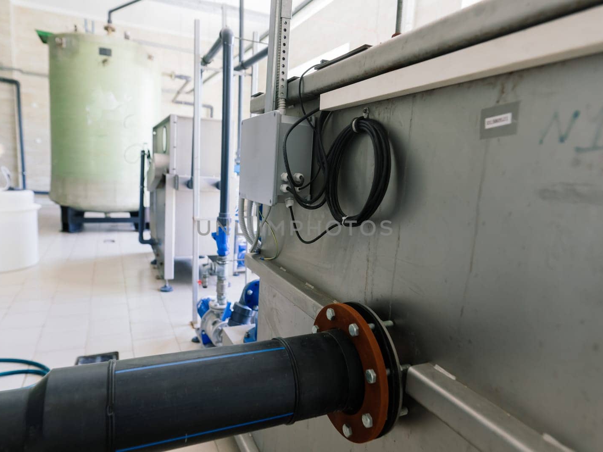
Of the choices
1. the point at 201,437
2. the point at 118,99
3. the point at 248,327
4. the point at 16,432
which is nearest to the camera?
the point at 16,432

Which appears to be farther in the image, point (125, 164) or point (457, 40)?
point (125, 164)

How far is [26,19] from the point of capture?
5.54 meters

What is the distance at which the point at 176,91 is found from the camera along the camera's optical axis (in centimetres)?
674

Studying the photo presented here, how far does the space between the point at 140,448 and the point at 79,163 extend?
14.6ft

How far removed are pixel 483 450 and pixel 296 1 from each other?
12.6ft

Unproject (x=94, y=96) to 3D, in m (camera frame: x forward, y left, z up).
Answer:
(4.07, 2.28, 1.43)

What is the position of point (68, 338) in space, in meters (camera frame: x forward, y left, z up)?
(2.00, 1.27, -0.61)

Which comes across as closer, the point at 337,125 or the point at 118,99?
the point at 337,125

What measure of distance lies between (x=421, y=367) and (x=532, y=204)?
0.90 feet

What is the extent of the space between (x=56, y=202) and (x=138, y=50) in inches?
80.4

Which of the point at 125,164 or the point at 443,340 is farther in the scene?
the point at 125,164

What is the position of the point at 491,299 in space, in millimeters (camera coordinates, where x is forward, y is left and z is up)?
(474, -238, -92)

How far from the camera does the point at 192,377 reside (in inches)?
20.0

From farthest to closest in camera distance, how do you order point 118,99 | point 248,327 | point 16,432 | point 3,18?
point 3,18 → point 118,99 → point 248,327 → point 16,432

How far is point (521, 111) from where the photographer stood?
44 centimetres

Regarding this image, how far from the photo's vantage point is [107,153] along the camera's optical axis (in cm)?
420

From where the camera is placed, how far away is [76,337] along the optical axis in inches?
79.6

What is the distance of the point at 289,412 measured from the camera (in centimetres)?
55

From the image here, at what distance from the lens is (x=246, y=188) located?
101 cm

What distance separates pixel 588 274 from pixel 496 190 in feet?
0.44

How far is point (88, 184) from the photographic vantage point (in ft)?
13.8

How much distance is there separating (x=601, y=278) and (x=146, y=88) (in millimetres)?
4804
